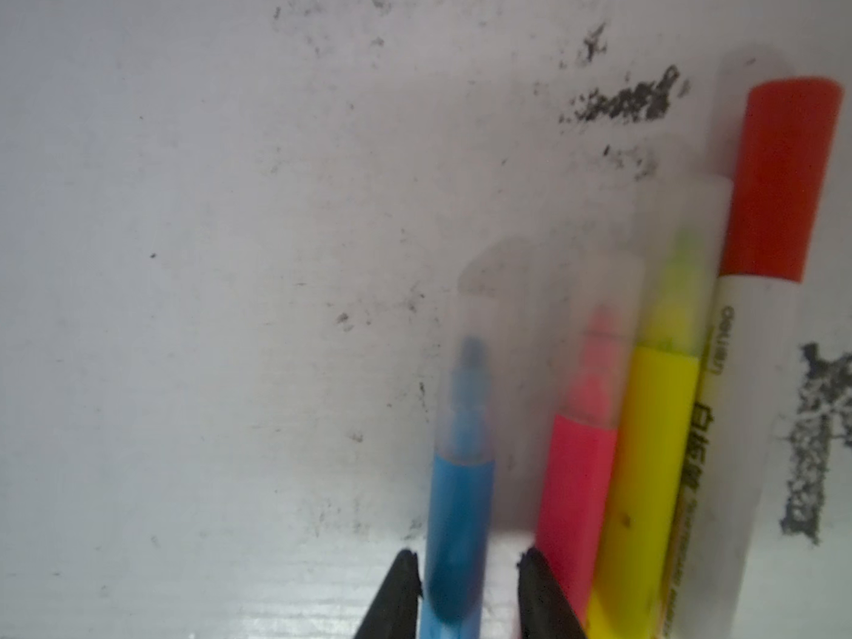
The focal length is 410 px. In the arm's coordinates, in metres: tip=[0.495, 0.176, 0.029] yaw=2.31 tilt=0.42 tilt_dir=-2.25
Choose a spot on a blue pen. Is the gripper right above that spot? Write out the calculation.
Blue pen: at (459, 513)
Where the gripper would land: (466, 569)
Error right in the image ≈ -0.002 m
Error up in the image ≈ 0.013 m
Image right, in the arm's axes = (cos(yaw), sin(yaw)) = (cos(2.31), sin(2.31)) = (-0.674, 0.739)
Image up, in the arm's axes = (-sin(yaw), cos(yaw)) = (-0.739, -0.674)
Move = error right × image right + error up × image up = -0.002 × (-0.674, 0.739) + 0.013 × (-0.739, -0.674) = (-0.008, -0.010) m
New position = tip + move = (0.495, 0.176) + (-0.008, -0.010) = (0.487, 0.166) m
Length of the move = √((-0.008)² + (-0.010)²) = 0.013 m
Lined up (within 0.02 m)? 0.013 < 0.02, so yes
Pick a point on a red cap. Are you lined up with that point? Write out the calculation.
Red cap: at (784, 179)
Where the gripper would land: (466, 569)
Error right in the image ≈ 0.066 m
Error up in the image ≈ 0.081 m
Image right, in the arm's axes = (cos(yaw), sin(yaw)) = (cos(2.31), sin(2.31)) = (-0.674, 0.739)
Image up, in the arm's axes = (-sin(yaw), cos(yaw)) = (-0.739, -0.674)
Move = error right × image right + error up × image up = 0.066 × (-0.674, 0.739) + 0.081 × (-0.739, -0.674) = (-0.104, -0.006) m
New position = tip + move = (0.495, 0.176) + (-0.104, -0.006) = (0.391, 0.170) m
Length of the move = √((-0.104)² + (-0.006)²) = 0.104 m
Lined up (within 0.02 m)? 0.104 ≥ 0.02, so no
